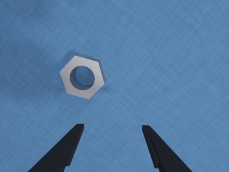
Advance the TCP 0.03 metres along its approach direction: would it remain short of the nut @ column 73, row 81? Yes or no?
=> Yes
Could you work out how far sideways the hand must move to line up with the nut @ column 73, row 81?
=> 42 millimetres to the left
